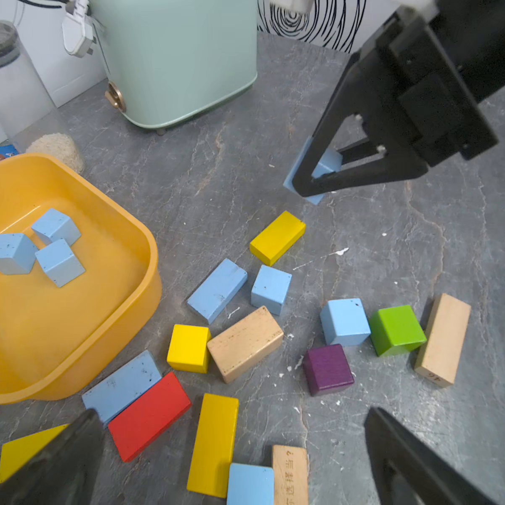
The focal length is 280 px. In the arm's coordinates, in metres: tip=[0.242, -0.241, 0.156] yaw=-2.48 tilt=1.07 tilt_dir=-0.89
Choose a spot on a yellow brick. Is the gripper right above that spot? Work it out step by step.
Yellow brick: pixel (213, 441)
Spot straight below the gripper: (239, 441)
Error right in the image ≈ -0.020 m
Error up in the image ≈ -0.001 m
Image right, in the arm's axes = (cos(yaw), sin(yaw)) = (cos(-2.48), sin(-2.48)) = (-0.789, -0.614)
Image up, in the arm's axes = (-sin(yaw), cos(yaw)) = (0.614, -0.789)
Move = error right × image right + error up × image up = -0.020 × (-0.789, -0.614) + (-0.001) × (0.614, -0.789) = (0.015, 0.013) m
Goal = tip + move = (0.242, -0.241) + (0.015, 0.013) = (0.257, -0.228) m
Distance to move = √(0.015² + 0.013²) = 0.01985 m
Lined up (within 0.02 m)? 0.01985 < 0.02, so yes
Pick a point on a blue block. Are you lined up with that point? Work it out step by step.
Blue block: pixel (250, 483)
Spot straight below the gripper: (239, 441)
Error right in the image ≈ 0.007 m
Error up in the image ≈ -0.023 m
Image right, in the arm's axes = (cos(yaw), sin(yaw)) = (cos(-2.48), sin(-2.48)) = (-0.789, -0.614)
Image up, in the arm's axes = (-sin(yaw), cos(yaw)) = (0.614, -0.789)
Move = error right × image right + error up × image up = 0.007 × (-0.789, -0.614) + (-0.023) × (0.614, -0.789) = (-0.020, 0.014) m
Goal = tip + move = (0.242, -0.241) + (-0.020, 0.014) = (0.222, -0.227) m
Distance to move = √((-0.020)² + 0.014²) = 0.024 m
Lined up (within 0.02 m)? 0.024 ≥ 0.02, so no
